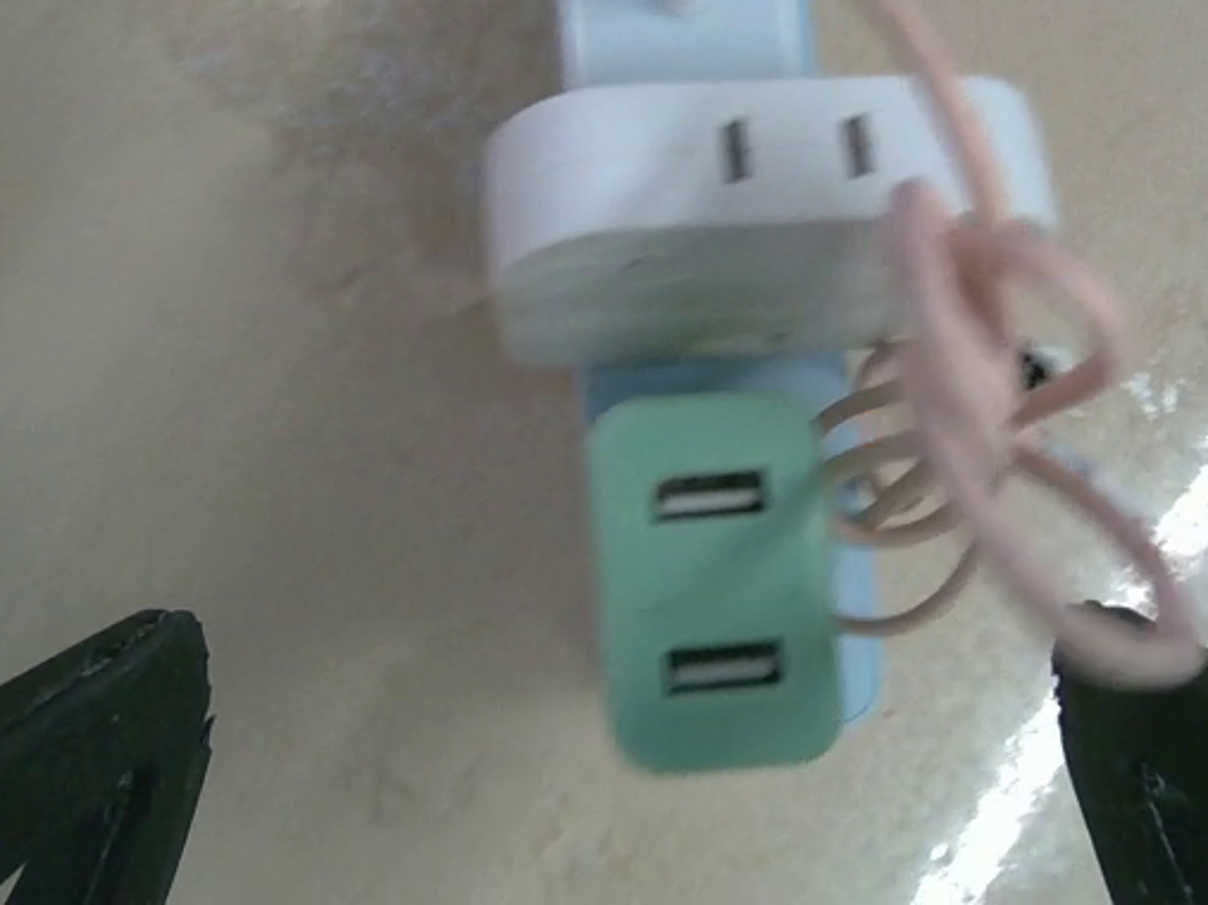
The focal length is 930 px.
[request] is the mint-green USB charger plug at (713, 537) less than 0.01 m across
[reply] no
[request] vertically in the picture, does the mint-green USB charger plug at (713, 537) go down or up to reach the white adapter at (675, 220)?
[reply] up
